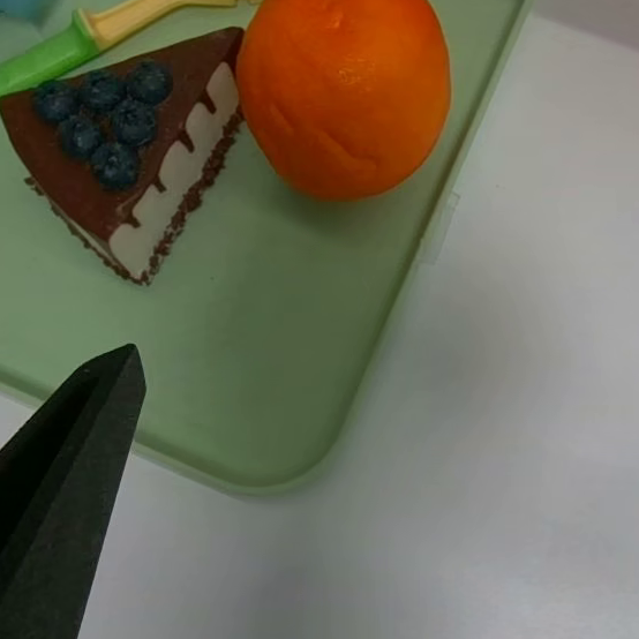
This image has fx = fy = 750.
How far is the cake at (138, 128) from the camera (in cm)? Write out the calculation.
Actual size ≈ 6.5 cm
Endpoints: (118, 62), (172, 242)
Size in the image = √((172 − 118)² + (242 − 62)²) = 188 px
Distance = focal length × actual size ÷ size in the image = 750 × 6.5 ÷ 188 = 25.9 cm
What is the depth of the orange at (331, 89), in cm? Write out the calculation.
Actual size ≈ 7.0 cm
Endpoints: (239, 89), (450, 89)
Size in the image = 450 − 239 = 211 px
Distance = focal length × actual size ÷ size in the image = 750 × 7.0 ÷ 211 = 24.9 cm
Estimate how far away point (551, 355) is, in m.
0.287
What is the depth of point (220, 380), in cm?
28.9
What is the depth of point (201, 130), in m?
0.274
